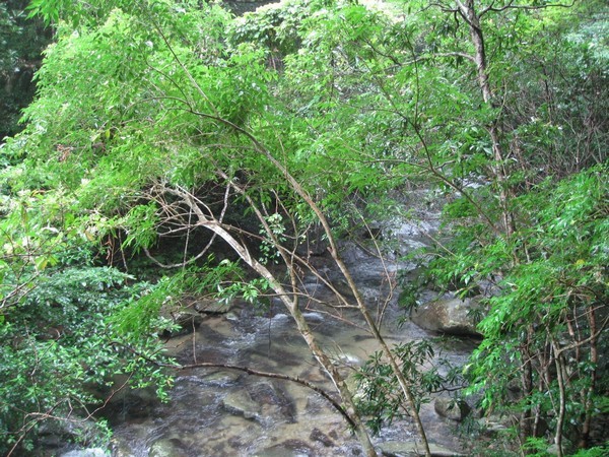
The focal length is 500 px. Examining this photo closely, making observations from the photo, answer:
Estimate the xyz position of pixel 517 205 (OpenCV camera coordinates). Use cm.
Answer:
(133, -14, 315)

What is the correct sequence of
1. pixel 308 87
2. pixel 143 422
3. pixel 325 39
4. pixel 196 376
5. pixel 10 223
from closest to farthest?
pixel 10 223 < pixel 325 39 < pixel 308 87 < pixel 143 422 < pixel 196 376

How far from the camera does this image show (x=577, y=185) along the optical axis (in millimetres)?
2338

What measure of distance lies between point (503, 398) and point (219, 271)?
78.4 inches

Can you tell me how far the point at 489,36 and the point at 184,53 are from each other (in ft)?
7.08

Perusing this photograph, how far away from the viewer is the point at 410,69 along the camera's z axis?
2.74 meters

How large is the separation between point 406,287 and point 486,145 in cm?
181

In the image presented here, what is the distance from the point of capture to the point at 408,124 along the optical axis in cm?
309

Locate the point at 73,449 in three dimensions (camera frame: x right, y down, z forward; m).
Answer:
(-2.35, 2.25, 5.13)

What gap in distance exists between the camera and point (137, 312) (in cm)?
303

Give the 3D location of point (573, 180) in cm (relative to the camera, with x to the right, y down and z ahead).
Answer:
(140, -25, 261)

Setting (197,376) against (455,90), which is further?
(197,376)

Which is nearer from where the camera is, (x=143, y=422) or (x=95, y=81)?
(x=95, y=81)

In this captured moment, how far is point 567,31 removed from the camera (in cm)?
784

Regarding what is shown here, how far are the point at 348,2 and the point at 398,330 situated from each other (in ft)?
19.1

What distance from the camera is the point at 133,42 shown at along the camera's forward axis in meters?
2.61

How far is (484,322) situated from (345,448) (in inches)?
135

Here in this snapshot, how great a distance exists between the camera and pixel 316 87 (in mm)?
3635

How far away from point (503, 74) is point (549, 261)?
62.3 inches

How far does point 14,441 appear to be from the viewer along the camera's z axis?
13.6 ft

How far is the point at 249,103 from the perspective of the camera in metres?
2.91

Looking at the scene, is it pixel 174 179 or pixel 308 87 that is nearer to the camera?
pixel 174 179

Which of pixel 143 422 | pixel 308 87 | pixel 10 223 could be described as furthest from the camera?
pixel 143 422
